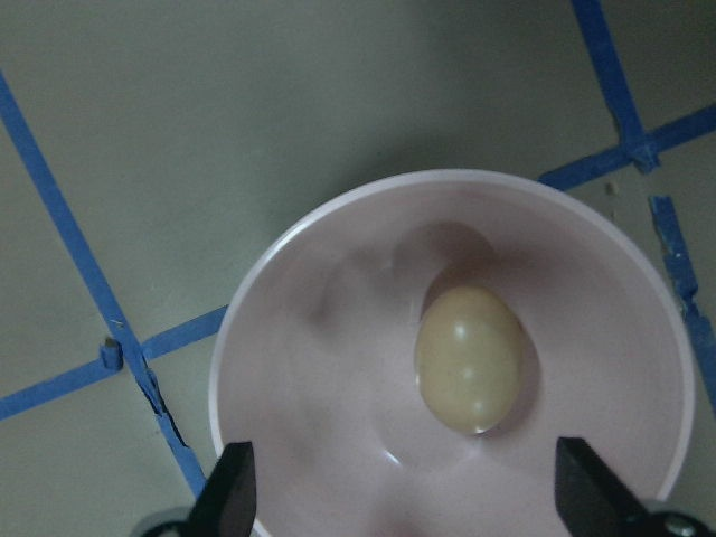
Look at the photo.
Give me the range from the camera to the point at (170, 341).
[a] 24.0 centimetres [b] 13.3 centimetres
a
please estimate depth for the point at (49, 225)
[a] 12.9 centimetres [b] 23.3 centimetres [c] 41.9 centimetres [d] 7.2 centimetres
b
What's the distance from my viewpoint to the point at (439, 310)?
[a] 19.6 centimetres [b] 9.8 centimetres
a
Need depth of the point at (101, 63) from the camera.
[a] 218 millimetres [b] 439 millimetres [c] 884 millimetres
a
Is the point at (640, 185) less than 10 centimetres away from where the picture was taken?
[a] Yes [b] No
b
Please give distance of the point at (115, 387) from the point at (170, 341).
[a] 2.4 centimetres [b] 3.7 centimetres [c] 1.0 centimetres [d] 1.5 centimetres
b
